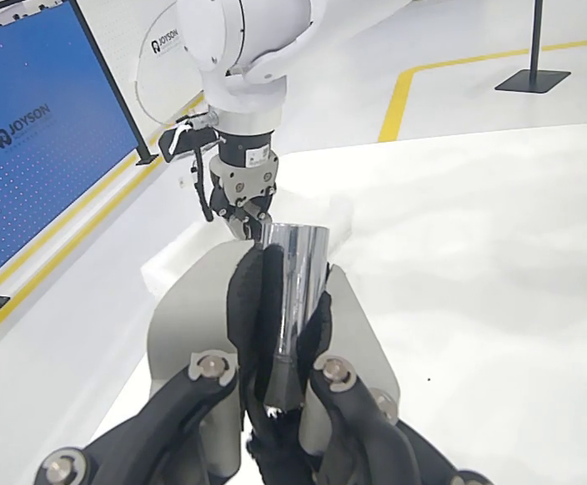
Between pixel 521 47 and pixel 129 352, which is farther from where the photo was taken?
pixel 521 47

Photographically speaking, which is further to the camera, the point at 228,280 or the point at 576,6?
the point at 576,6

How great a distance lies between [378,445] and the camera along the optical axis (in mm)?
73

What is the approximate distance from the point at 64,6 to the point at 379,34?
2802 millimetres

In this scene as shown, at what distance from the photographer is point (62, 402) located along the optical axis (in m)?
1.22

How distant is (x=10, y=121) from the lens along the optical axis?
6.404 feet

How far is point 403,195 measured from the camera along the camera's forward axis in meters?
0.61

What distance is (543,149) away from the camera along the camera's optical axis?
0.62 metres

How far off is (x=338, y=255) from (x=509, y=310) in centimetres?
20.7

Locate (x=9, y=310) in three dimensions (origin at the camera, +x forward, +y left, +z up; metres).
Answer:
(1.768, 1.377, -0.325)

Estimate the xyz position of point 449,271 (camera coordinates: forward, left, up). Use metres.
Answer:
(0.474, -0.178, -0.034)

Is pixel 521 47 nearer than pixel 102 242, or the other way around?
pixel 102 242

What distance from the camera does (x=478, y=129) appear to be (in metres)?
2.06

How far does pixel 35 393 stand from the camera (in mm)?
1280

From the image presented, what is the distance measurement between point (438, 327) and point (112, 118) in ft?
9.00

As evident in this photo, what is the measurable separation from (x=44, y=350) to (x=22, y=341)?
0.619ft

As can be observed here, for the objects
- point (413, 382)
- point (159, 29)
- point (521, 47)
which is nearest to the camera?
point (413, 382)

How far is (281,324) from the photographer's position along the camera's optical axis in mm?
102

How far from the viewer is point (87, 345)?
1.44 m

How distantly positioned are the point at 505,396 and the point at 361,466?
332 millimetres

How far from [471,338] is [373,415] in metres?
0.36

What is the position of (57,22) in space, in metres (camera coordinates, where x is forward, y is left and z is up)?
(2.194, 1.342, 1.263)

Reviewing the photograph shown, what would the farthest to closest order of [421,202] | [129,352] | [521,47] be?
[521,47]
[129,352]
[421,202]
